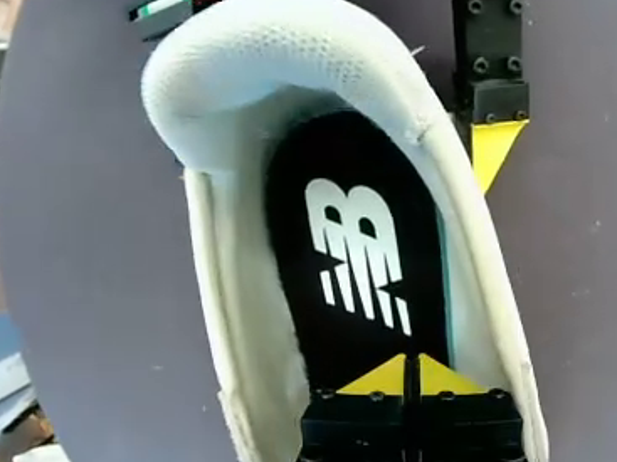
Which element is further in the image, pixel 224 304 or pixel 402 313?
pixel 402 313

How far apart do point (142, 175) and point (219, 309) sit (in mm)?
137

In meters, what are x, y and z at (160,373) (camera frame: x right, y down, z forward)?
(-0.101, 0.088, 0.202)

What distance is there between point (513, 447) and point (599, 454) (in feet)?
0.589

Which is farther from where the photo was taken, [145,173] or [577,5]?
[145,173]

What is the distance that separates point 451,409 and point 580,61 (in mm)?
170

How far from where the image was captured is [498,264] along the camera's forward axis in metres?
0.063

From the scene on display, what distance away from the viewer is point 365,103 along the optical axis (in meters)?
0.055

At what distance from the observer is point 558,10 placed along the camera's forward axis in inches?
4.79

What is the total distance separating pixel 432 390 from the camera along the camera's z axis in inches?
3.27

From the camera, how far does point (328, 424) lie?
7.4 cm

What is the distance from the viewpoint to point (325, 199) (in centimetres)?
11.9

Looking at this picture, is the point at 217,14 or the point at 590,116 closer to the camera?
the point at 217,14

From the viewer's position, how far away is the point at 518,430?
0.061 metres

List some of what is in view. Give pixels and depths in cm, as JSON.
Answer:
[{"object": "black logo-printed insole", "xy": [353, 232], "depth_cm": 11.8}]

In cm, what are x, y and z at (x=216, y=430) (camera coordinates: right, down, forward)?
(-6.8, 12.4, 19.6)

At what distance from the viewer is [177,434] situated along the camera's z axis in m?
0.207

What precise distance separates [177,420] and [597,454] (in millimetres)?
277
